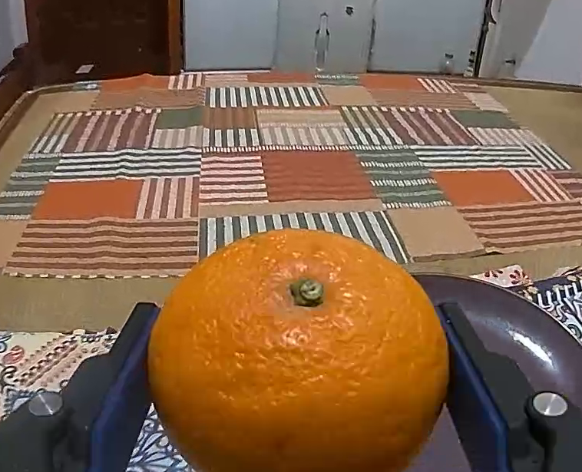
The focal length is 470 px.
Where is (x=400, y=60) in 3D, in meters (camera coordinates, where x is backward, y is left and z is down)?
(-2.097, -0.523, -0.831)

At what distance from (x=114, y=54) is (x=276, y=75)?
1606mm

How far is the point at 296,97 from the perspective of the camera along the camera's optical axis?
1.105 m

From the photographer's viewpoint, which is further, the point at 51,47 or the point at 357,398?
the point at 51,47

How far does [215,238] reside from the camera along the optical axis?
0.672m

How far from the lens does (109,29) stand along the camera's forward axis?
2.298m

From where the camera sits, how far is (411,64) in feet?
6.948

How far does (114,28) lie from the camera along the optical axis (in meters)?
2.294

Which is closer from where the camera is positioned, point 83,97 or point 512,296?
point 512,296

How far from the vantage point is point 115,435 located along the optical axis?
7.6 centimetres

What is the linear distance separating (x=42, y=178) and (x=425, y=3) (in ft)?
6.135

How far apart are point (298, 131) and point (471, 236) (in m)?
0.430

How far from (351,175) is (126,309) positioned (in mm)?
459

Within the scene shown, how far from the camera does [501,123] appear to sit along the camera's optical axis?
107.2 centimetres

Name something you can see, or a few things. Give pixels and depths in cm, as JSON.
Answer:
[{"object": "striped blanket", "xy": [282, 170], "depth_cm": 82.6}, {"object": "dark purple plate", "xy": [543, 362], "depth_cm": 25.9}]

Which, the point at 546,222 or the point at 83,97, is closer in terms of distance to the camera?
the point at 546,222

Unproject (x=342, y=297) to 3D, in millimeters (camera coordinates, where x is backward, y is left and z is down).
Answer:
(-89, -10, 12)

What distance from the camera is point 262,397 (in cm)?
7.7
